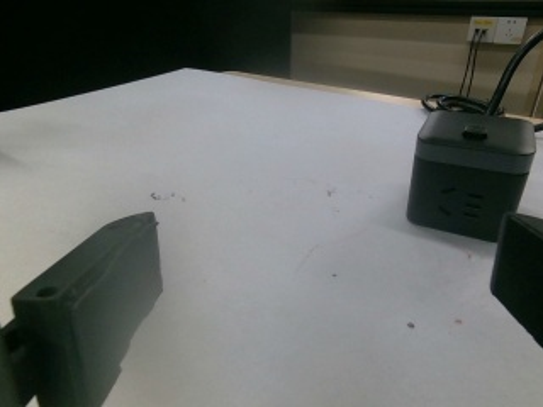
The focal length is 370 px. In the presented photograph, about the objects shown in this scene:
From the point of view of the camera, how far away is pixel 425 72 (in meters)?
1.39

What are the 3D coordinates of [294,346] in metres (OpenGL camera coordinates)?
(0.010, -0.061, -0.157)

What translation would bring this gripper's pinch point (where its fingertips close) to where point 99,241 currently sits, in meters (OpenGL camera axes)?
(-0.051, -0.002, 0.032)

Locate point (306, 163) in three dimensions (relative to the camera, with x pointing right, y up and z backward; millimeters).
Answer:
(30, 34, -312)

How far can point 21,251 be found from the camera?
0.755ft

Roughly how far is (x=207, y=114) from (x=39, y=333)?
0.40 meters

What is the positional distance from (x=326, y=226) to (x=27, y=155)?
1.013 ft

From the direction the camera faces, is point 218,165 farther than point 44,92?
No

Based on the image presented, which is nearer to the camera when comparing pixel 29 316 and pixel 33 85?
pixel 29 316

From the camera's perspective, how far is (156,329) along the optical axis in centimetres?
17.1

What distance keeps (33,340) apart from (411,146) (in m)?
0.32

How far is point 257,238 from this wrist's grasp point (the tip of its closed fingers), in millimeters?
117

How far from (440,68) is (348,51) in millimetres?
391

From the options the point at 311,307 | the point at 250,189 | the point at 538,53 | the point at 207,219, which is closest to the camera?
the point at 311,307

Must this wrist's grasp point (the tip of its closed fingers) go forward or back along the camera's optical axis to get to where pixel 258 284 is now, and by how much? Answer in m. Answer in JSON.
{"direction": "forward", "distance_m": 0.080}

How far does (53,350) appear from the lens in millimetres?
64

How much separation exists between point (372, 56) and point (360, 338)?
1.53 m

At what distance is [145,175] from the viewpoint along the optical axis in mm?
313

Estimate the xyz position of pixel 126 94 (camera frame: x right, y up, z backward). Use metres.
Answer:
(-0.210, 0.159, -0.545)

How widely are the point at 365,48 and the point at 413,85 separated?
252 millimetres

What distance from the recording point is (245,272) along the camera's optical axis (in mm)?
200

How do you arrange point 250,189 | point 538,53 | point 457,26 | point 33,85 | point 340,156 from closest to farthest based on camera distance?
point 250,189, point 340,156, point 33,85, point 538,53, point 457,26

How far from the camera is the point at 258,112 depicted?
437 millimetres

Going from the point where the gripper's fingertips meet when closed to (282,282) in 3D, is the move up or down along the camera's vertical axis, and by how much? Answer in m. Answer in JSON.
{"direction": "down", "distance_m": 0.034}

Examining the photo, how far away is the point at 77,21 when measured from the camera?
0.81m

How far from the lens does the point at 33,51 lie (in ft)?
2.52

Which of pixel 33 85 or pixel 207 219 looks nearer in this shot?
pixel 207 219
